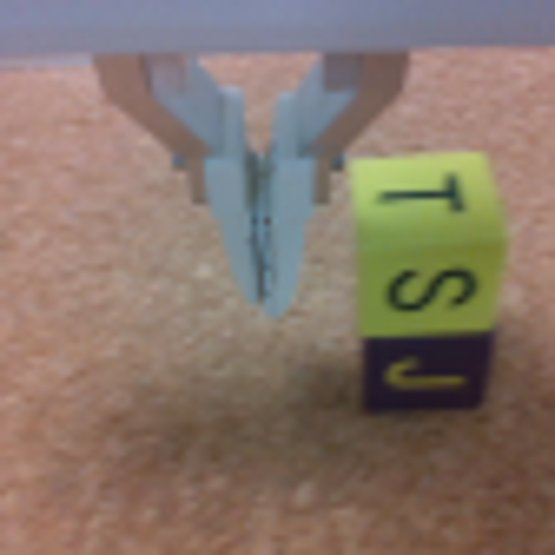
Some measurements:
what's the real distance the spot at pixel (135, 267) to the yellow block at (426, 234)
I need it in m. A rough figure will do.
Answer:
0.13 m
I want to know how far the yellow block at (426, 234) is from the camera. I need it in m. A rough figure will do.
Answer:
0.18 m
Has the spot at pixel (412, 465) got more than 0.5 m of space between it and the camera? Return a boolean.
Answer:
False
